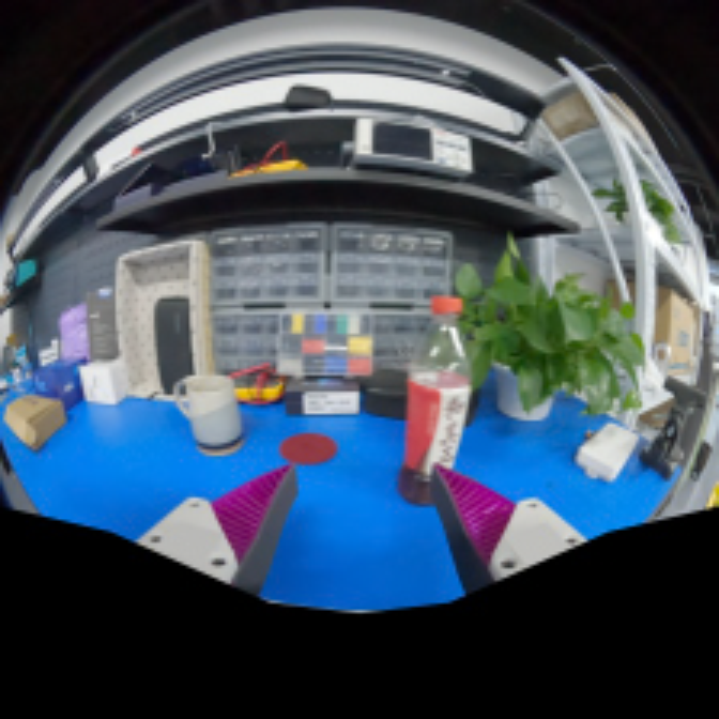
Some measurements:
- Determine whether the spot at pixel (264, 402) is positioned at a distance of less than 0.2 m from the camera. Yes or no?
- No.
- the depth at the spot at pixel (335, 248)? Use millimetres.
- I'd estimate 572 mm.
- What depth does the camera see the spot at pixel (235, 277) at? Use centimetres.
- The spot at pixel (235, 277) sits about 57.1 cm away.
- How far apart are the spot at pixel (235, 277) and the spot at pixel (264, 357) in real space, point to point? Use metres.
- ~0.198 m
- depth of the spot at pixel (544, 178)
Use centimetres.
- The depth is 59.2 cm.
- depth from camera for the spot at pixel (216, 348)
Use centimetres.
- Its depth is about 60.5 cm.
